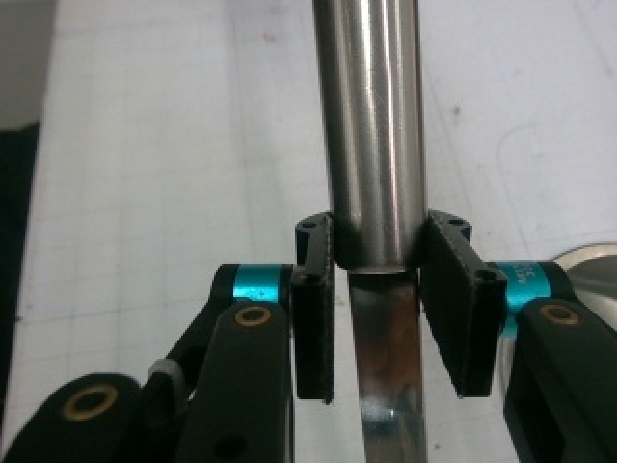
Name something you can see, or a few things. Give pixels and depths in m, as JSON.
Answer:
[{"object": "utensil", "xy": [373, 116], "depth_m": 0.086}]

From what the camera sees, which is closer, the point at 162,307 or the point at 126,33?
the point at 162,307

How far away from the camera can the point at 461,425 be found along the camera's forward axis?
194 millimetres

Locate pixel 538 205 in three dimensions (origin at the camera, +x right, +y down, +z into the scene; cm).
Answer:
(13.6, -1.5, 23.8)

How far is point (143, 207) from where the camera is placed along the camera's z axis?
0.24m

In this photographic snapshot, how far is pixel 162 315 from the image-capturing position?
22.0 cm

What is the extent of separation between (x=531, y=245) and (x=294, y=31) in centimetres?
21.2

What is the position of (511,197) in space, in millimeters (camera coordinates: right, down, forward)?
(120, -20, 240)

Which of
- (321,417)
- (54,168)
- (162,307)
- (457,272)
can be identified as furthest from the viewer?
(54,168)

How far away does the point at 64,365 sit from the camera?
213mm

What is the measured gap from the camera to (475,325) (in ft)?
0.24

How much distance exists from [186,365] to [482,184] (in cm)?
22.0

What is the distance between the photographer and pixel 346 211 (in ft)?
0.30

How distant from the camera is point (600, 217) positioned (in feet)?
0.77

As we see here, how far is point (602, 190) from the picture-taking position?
0.788 ft

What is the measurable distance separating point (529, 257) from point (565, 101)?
0.12 meters

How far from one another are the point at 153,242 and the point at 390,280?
177mm

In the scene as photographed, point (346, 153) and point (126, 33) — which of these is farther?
point (126, 33)
